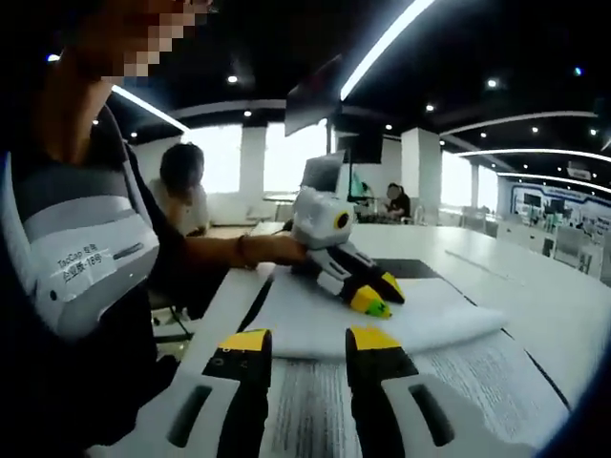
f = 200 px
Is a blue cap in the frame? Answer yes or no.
No.
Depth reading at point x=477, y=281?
Approx. 29.8 cm.
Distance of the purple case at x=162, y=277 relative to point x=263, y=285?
Purple case not found.
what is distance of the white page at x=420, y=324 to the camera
Approx. 19.6 cm.
